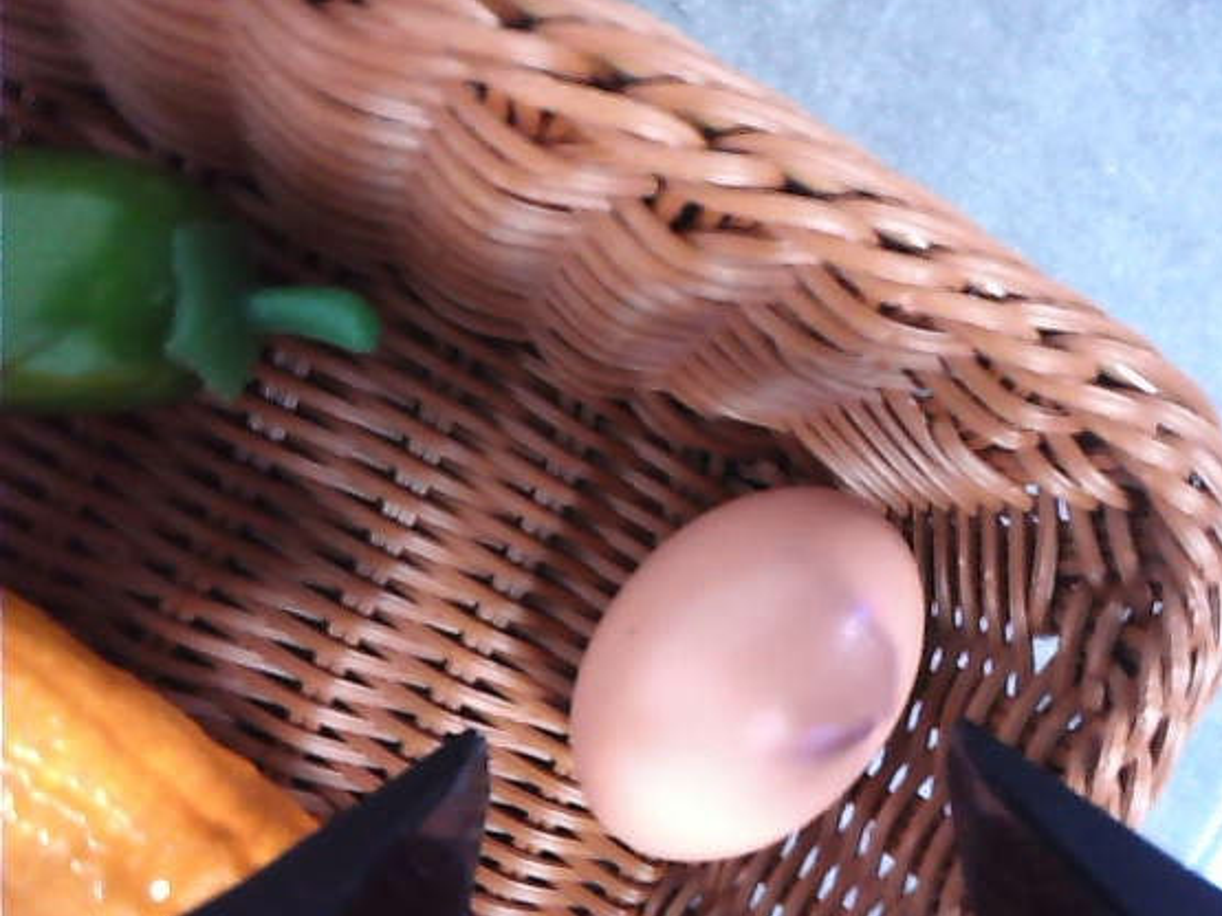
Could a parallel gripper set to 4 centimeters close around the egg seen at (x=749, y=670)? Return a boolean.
false

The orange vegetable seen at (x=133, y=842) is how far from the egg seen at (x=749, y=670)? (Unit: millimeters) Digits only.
79

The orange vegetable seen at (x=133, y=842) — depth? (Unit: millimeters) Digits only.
123

